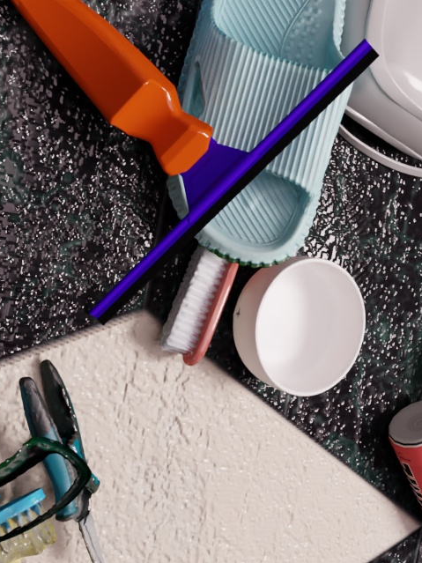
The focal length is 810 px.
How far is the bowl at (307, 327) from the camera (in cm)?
61.6
